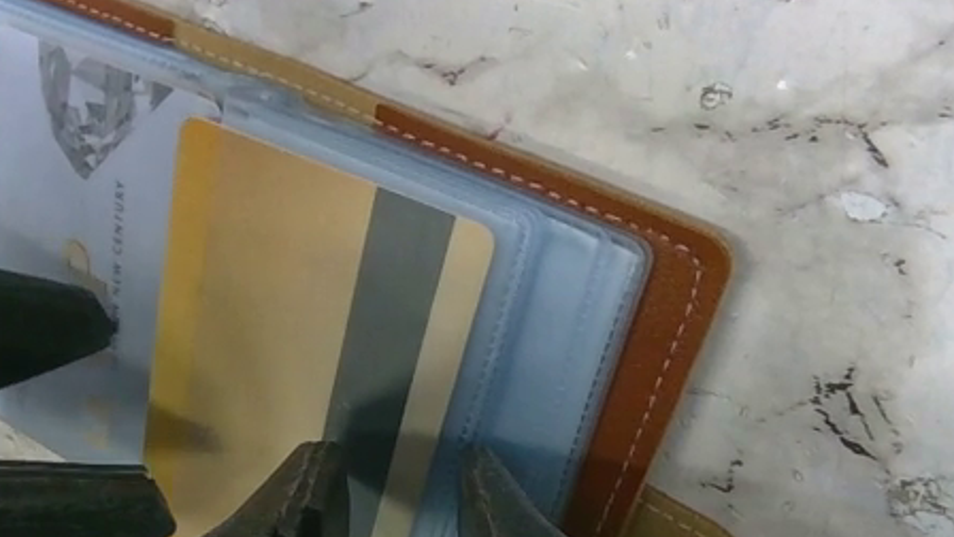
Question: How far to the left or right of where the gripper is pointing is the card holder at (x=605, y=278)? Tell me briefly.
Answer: Measured left/right from the fingertips, the card holder at (x=605, y=278) sits 2.9 centimeters to the right.

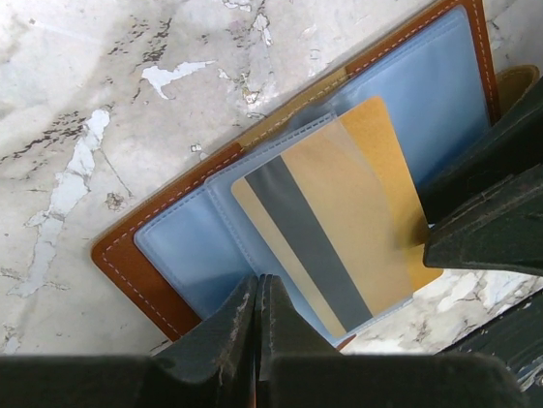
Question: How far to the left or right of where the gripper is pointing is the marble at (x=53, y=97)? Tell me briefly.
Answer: Measured left/right from the fingertips, the marble at (x=53, y=97) sits 5.3 centimeters to the left.

